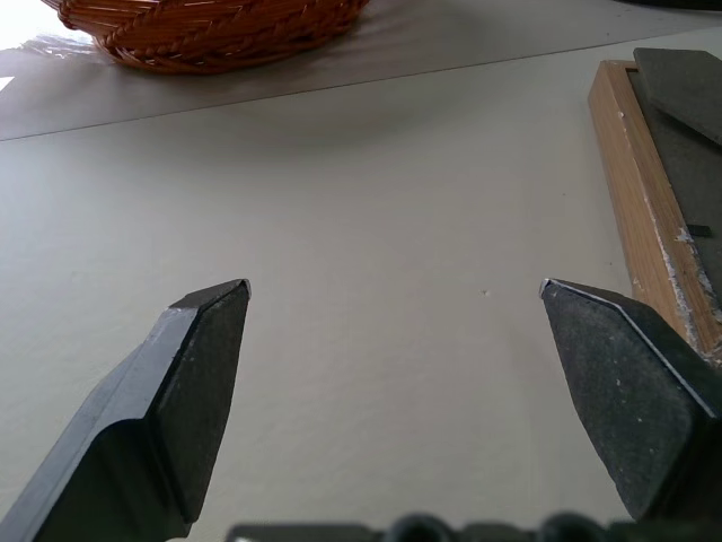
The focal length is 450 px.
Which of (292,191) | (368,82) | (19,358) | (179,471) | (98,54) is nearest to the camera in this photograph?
(179,471)

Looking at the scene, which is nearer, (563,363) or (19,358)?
(563,363)

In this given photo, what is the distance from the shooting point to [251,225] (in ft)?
0.632

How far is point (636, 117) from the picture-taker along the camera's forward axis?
18.9cm

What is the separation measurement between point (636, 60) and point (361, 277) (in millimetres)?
177

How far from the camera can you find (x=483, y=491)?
113 mm

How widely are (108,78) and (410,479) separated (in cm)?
32.1

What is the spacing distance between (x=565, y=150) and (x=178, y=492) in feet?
0.690

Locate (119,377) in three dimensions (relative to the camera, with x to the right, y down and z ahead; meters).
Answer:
(-0.036, 0.016, 0.065)

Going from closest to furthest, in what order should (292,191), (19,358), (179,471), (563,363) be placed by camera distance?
(179,471) < (563,363) < (19,358) < (292,191)

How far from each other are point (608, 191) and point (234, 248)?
0.160 m

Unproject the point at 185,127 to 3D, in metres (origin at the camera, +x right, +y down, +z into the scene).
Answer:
(-0.100, -0.083, 0.251)

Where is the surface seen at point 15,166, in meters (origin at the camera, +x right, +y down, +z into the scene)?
(-0.190, -0.058, 0.241)

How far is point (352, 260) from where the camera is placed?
0.174 meters

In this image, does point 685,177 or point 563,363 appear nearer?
point 563,363

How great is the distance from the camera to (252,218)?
0.641 feet

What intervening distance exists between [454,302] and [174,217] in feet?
0.427

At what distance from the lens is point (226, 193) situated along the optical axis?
20.9 centimetres

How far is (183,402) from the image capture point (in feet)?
0.221

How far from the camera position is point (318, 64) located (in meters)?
0.286

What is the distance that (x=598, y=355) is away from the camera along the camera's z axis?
0.267ft

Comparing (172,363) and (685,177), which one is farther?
(685,177)

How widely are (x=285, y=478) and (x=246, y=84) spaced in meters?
0.241
